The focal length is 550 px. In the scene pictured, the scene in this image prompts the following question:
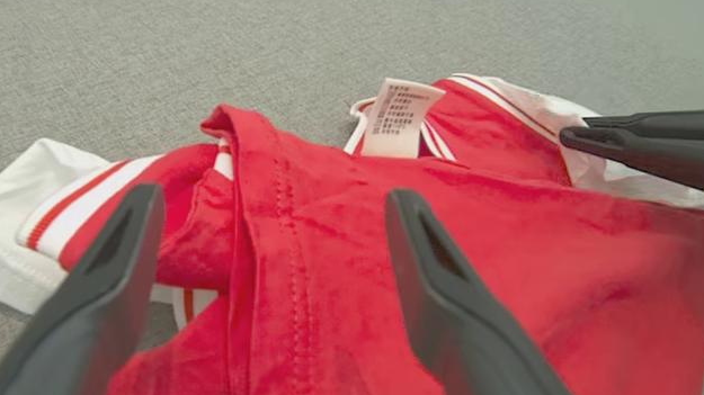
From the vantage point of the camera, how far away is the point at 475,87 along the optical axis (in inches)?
12.04

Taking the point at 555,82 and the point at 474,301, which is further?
the point at 555,82

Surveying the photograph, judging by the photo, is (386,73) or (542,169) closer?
(542,169)

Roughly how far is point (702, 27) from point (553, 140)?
1429 mm

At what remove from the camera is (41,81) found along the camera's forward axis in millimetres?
242

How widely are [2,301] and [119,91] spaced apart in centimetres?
12.3

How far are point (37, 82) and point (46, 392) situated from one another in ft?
0.746

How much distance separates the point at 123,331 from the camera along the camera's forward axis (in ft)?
0.259

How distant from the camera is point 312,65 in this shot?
0.309m

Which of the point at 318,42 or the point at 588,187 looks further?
the point at 318,42

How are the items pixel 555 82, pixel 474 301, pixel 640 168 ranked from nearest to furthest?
pixel 474 301 → pixel 640 168 → pixel 555 82

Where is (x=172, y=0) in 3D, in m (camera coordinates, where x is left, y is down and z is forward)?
(0.111, -0.124, 0.324)

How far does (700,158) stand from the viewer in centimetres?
24.1

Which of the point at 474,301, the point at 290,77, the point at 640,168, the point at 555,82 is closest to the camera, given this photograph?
the point at 474,301

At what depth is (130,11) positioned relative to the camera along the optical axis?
0.998ft

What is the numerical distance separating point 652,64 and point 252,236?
1.317 feet

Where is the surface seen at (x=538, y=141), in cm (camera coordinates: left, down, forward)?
(-9.3, -2.9, 29.6)

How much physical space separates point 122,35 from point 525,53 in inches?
10.48

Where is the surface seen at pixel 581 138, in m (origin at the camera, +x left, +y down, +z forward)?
(-0.104, -0.027, 0.272)

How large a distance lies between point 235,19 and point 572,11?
0.941ft

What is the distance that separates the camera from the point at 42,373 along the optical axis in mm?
64

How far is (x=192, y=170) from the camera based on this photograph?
0.150 metres

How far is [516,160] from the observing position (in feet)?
0.930
